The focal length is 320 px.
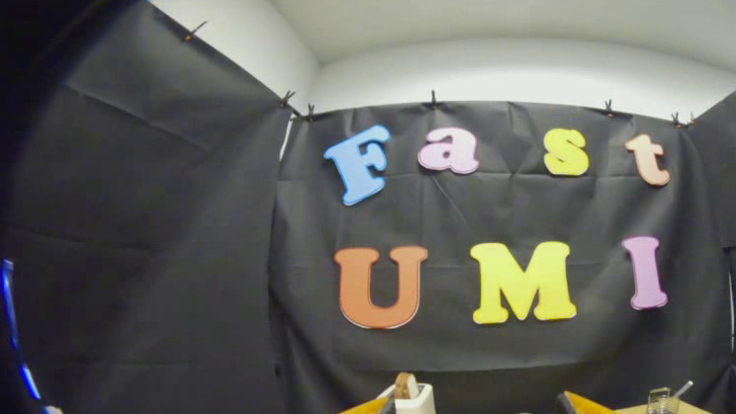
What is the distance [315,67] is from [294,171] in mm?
1854

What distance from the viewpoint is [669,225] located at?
0.846m

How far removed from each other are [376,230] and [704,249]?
4.361 ft

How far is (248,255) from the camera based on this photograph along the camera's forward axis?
3.538 feet

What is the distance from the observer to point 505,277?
0.941m

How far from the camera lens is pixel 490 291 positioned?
3.047ft

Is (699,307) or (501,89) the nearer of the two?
(699,307)

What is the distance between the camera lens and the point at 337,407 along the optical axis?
35.37 inches

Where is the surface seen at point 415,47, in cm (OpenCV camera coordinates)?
(24.7, -152.5, 237.1)

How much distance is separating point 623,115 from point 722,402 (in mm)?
1623

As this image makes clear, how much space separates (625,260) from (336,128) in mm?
1334

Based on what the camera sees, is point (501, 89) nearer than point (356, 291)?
No

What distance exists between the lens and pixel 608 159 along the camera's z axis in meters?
1.069

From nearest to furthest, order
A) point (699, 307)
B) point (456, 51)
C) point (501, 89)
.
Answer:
point (699, 307) → point (501, 89) → point (456, 51)

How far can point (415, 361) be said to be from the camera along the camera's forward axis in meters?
0.882

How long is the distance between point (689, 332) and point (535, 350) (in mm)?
652

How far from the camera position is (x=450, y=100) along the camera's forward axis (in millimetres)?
1402

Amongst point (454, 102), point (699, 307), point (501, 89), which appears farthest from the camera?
point (501, 89)

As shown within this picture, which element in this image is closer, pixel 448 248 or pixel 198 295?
pixel 198 295

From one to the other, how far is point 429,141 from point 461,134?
133 millimetres

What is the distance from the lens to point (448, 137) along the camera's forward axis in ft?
4.217

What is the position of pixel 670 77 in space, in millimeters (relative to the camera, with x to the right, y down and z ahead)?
(2014, -1366, 1467)

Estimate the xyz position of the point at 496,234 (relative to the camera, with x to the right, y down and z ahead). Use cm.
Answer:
(42.9, 10.1, 102.8)
